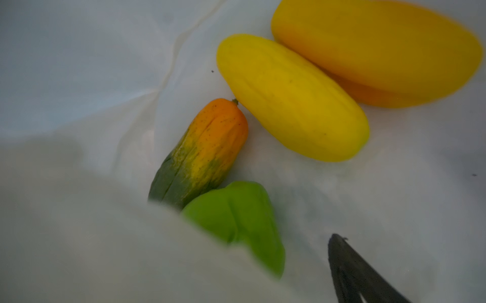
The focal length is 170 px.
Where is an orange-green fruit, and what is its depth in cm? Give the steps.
Pixel: (193, 171)
Opposite edges: (169, 203), (238, 108)
Span in pixels = √((238 − 169)² + (203 − 108)²) = 117 px
Actual span ≈ 9.0 cm
Depth = focal length × actual span ÷ span in pixels = 170 × 9.0 ÷ 117 = 13.1 cm
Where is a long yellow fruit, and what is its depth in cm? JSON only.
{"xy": [390, 45], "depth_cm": 9.4}
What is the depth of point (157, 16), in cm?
24.7
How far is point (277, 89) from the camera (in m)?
0.109
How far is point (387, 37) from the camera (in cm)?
9.5
